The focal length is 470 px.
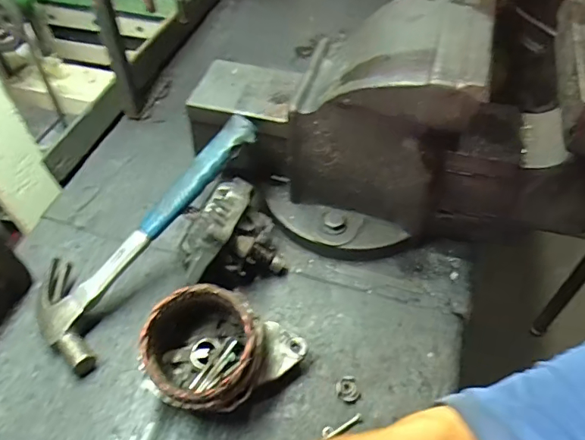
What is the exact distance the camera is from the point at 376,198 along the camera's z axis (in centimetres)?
58.4

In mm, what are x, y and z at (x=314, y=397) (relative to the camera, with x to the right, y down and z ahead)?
(23, 192, 508)

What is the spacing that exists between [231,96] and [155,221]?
0.598 ft

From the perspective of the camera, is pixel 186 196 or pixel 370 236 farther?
pixel 370 236

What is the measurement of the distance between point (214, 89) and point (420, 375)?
0.42 meters

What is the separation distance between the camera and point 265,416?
0.50 m

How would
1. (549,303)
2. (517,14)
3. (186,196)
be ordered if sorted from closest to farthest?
(186,196), (549,303), (517,14)

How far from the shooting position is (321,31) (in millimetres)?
1002

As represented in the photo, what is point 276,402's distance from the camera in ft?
1.67

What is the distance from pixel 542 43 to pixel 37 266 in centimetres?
163.2

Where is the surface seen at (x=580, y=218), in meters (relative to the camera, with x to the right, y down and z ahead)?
(0.331, -0.002, 0.539)

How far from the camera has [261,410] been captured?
50.4cm

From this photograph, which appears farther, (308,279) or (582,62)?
(308,279)

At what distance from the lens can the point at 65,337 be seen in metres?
0.52

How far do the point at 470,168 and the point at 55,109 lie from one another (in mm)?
865

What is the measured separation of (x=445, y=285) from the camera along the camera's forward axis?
588 millimetres

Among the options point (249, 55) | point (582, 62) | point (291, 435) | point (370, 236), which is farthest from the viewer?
point (249, 55)

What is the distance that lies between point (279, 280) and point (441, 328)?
20.5 centimetres

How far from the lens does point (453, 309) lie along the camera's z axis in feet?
1.88

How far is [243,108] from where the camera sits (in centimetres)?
58.0

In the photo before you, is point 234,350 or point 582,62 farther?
point 234,350

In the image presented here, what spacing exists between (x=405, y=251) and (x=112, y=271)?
0.36 metres

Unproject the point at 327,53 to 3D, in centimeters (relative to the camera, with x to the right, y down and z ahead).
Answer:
(4.4, -20.9, 59.1)
